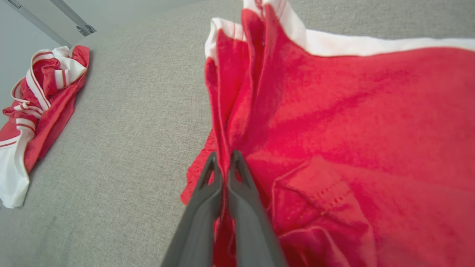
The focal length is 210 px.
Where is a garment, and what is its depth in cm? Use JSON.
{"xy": [39, 112], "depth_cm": 32.2}
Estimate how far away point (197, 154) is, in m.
0.189
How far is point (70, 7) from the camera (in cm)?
85.0
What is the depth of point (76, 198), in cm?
24.0
